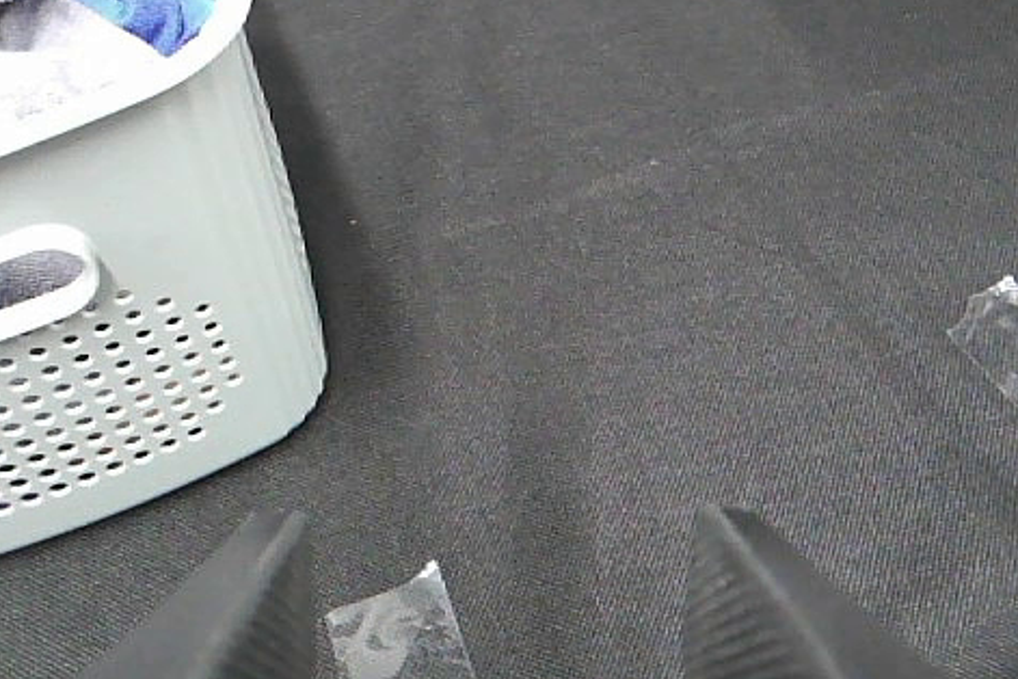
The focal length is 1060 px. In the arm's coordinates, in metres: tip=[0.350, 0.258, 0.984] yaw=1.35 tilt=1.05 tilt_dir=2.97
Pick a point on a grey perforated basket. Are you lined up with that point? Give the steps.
Grey perforated basket: at (135, 247)
Where the gripper would land if lowered vertically: below the image
Offset right in the image ≈ -0.118 m
Offset up in the image ≈ 0.170 m
Image right, in the arm's axes = (cos(yaw), sin(yaw)) = (cos(1.35), sin(1.35)) = (0.219, 0.976)
Image up, in the arm's axes = (-sin(yaw), cos(yaw)) = (-0.976, 0.219)
Move = offset right × image right + offset up × image up = -0.118 × (0.219, 0.976) + 0.170 × (-0.976, 0.219) = (-0.192, -0.078) m
Target = tip + move = (0.350, 0.258) + (-0.192, -0.078) = (0.158, 0.180) m
Length of the move = √((-0.192)² + (-0.078)²) = 0.207 m
Lined up (within 0.02 m)? 0.207 ≥ 0.02, so no
